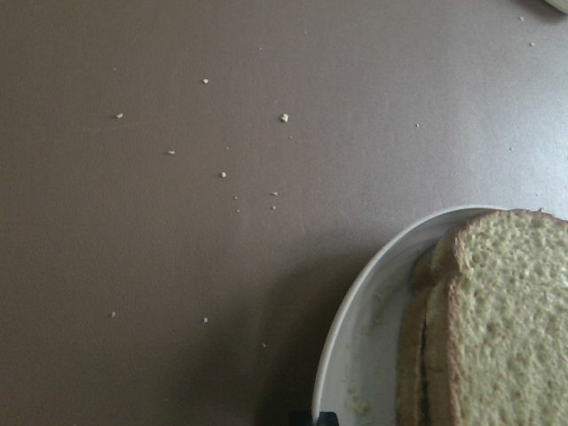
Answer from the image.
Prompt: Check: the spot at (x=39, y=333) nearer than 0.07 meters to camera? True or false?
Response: false

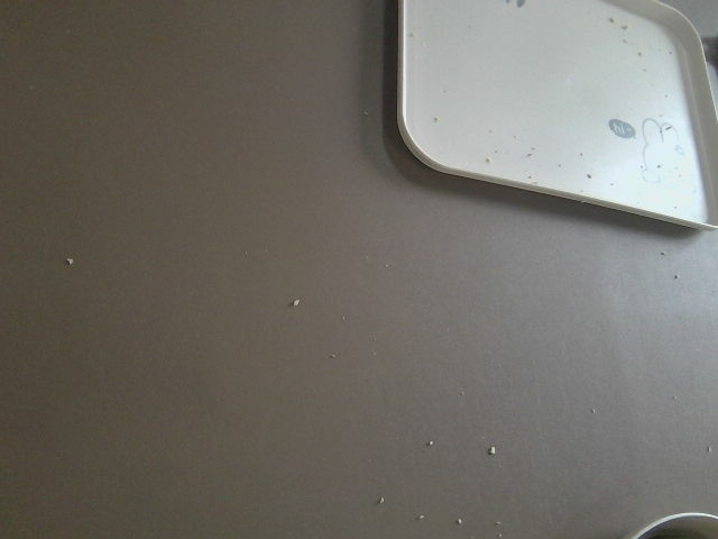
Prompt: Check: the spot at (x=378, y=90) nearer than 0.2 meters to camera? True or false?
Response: false

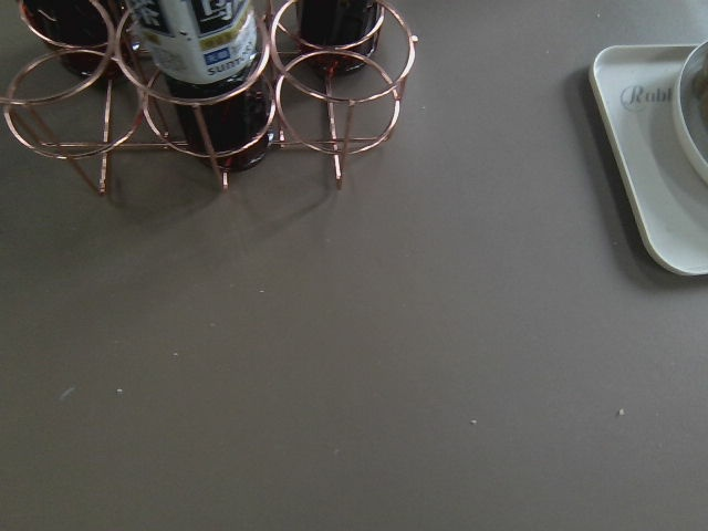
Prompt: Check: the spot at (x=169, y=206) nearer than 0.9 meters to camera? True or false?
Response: true

